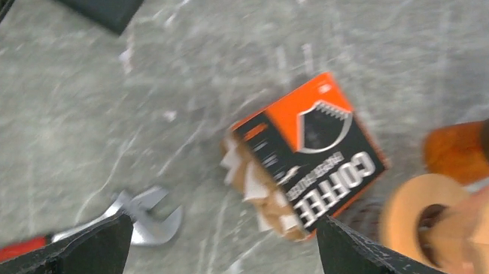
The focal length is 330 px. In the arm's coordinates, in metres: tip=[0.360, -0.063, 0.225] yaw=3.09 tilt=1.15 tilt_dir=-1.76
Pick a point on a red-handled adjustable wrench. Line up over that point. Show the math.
Red-handled adjustable wrench: pixel (153, 232)
Spot straight below the gripper: (171, 242)
Error right in the picture: about -0.019 m
Error up in the picture: about 0.009 m
Picture right, in the arm's axes = (cos(yaw), sin(yaw)) = (cos(3.09), sin(3.09)) = (-0.999, 0.052)
Picture up, in the arm's axes = (-sin(yaw), cos(yaw)) = (-0.052, -0.999)
Move = error right * picture right + error up * picture up = -0.019 * (-0.999, 0.052) + 0.009 * (-0.052, -0.999) = (0.019, -0.010) m
Goal = tip + move = (0.360, -0.063) + (0.019, -0.010) = (0.379, -0.073) m
Length of the move = sqrt(0.019^2 + (-0.010)^2) = 0.021 m
Lined up before moving (within 0.02 m)? 0.021 >= 0.02, so no
